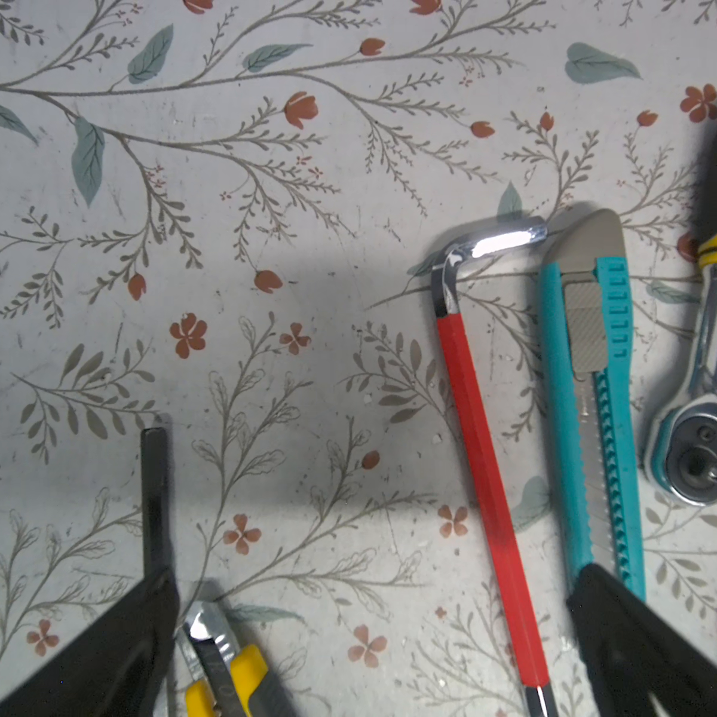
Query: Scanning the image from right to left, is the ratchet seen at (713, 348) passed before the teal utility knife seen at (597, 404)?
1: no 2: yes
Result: 2
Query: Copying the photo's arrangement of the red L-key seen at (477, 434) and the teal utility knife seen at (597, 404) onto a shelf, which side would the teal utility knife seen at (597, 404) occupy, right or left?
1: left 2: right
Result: 2
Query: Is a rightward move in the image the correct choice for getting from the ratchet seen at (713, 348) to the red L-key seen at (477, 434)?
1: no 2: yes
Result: 1
